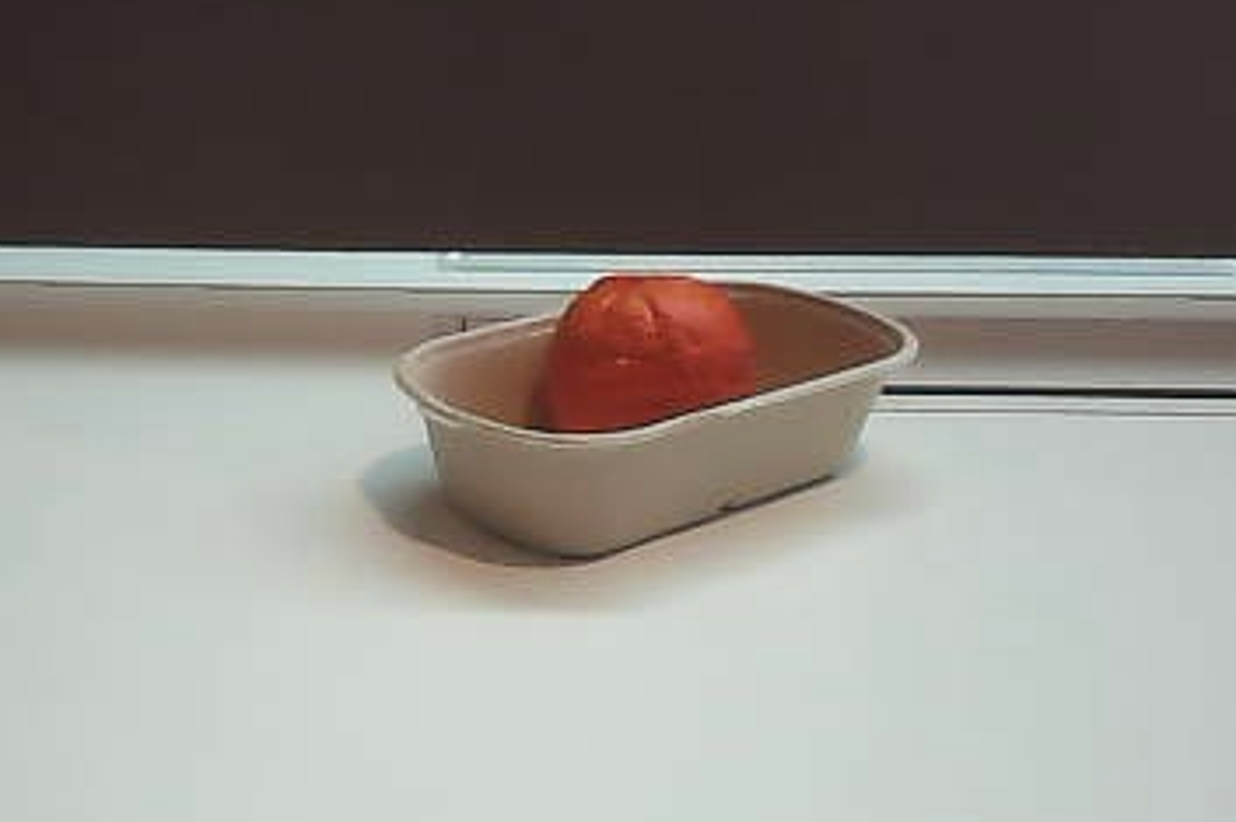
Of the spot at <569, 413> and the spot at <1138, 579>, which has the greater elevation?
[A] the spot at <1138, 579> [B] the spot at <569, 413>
B
